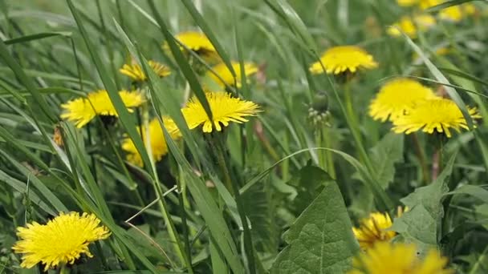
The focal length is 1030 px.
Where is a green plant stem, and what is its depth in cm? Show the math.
Position in the image: (160, 192)
Endpoints: (143, 104), (189, 269)
Size in pixels = √((189 - 143)² + (269 - 104)²) = 171 px
Actual size ≈ 8.0 cm
Distance from the camera = focal length · actual size / size in pixels = 1030 · 8.0 / 171 = 48.2 cm
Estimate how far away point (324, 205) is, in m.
0.444
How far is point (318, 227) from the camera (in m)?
0.449
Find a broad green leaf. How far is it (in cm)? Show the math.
Position in the image: (424, 212)
Endpoints: (412, 241), (454, 155)
Size in pixels = √((454 - 412)² + (241 - 155)²) = 96 px
Actual size ≈ 4.4 cm
Distance from the camera = focal length · actual size / size in pixels = 1030 · 4.4 / 96 = 47.2 cm
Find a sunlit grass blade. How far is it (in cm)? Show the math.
Position in the image: (37, 37)
Endpoints: (4, 42), (70, 32)
Size in pixels = √((70 - 4)² + (42 - 32)²) = 67 px
Actual size ≈ 3.3 cm
Distance from the camera = focal length · actual size / size in pixels = 1030 · 3.3 / 67 = 50.7 cm
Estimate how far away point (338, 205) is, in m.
0.443
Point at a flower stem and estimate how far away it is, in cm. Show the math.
Position in the image: (328, 152)
Endpoints: (324, 126), (332, 178)
Size in pixels = √((332 - 324)² + (178 - 126)²) = 53 px
Actual size ≈ 2.8 cm
Distance from the camera = focal length · actual size / size in pixels = 1030 · 2.8 / 53 = 54.4 cm
